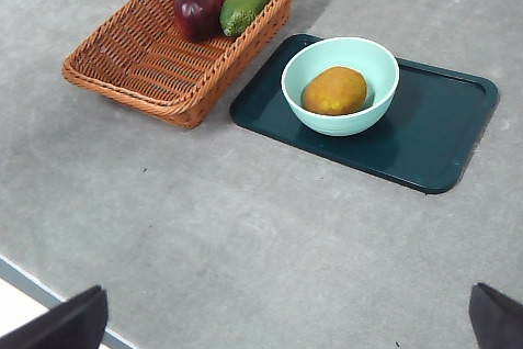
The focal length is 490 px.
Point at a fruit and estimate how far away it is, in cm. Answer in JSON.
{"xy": [337, 92], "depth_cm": 50.9}
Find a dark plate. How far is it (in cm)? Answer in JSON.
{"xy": [419, 145], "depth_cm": 50.7}
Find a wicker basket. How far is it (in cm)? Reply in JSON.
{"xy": [137, 62], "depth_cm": 64.9}
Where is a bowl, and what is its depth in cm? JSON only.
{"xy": [361, 54], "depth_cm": 54.1}
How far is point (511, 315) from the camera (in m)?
0.102
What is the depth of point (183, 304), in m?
0.445
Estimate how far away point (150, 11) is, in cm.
65.3
